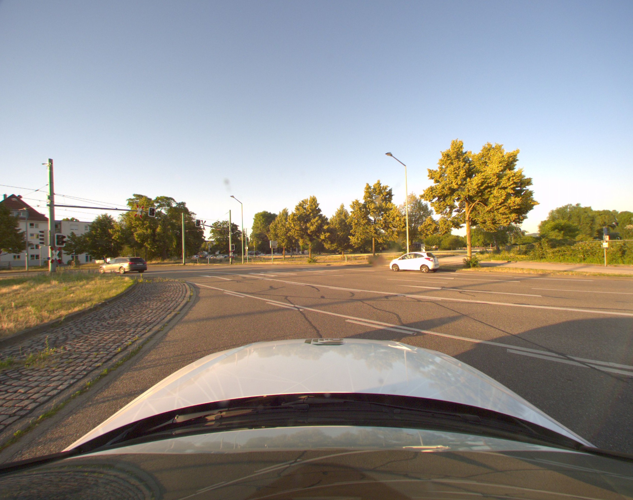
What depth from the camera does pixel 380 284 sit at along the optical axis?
10931mm

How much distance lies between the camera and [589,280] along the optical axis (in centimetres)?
1141

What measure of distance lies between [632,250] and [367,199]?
2127 centimetres

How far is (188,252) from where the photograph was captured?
189 feet

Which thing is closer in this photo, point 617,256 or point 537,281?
point 537,281

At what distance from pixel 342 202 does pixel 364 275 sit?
26.4 m

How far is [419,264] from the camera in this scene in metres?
16.9

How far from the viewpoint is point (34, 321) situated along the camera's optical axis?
4.85 metres

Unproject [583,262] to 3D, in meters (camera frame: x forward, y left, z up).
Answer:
(19.37, -21.47, -1.09)

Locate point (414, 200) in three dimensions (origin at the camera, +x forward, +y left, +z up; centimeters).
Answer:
(3239, -1283, 646)

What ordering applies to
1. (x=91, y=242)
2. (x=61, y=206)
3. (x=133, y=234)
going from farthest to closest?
(x=91, y=242) > (x=133, y=234) > (x=61, y=206)

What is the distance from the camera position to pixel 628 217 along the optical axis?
67.1 metres

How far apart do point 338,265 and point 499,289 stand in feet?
62.7

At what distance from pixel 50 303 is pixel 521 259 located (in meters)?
33.0

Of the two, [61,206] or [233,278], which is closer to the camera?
[233,278]

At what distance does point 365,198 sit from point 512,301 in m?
20.1

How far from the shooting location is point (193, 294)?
8.80 meters

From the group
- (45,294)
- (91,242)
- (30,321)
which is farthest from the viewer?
(91,242)

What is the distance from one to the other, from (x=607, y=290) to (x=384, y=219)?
17510mm

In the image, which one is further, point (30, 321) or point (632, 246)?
point (632, 246)

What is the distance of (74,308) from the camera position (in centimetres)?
610

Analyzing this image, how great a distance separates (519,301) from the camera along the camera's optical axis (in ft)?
23.0

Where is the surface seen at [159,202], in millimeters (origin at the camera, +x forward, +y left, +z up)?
(46067, 31379, 8957)
